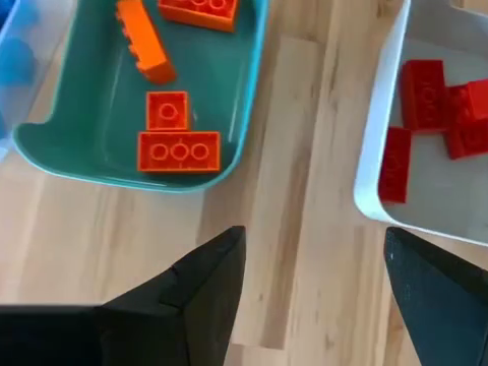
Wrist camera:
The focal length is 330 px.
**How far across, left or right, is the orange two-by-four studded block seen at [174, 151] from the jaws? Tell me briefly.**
10.3 cm left, more or less.

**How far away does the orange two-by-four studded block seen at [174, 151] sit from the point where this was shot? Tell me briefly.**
Roughly 25.8 cm.

